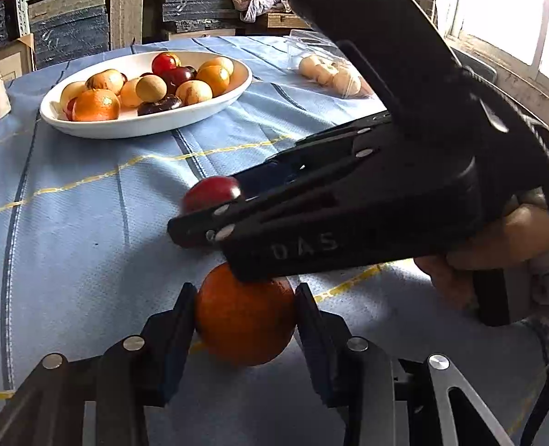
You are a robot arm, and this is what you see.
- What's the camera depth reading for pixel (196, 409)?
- 10 cm.
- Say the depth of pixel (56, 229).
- 15 cm.
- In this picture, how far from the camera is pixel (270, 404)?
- 11 cm.
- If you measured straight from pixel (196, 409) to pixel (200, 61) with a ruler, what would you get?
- 42 cm.
